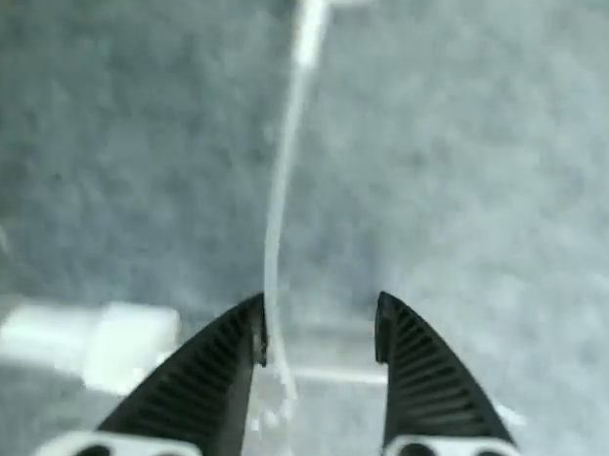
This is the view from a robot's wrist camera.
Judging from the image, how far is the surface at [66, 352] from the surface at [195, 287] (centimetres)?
Approx. 3.4 cm
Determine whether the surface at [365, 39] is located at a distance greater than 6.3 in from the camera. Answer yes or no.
No
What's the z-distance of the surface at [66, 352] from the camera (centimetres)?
Approx. 11.1 cm
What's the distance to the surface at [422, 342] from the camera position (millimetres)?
Approx. 103 mm
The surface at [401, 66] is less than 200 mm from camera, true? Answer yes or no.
Yes
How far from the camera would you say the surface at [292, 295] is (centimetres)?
Approx. 12.5 cm
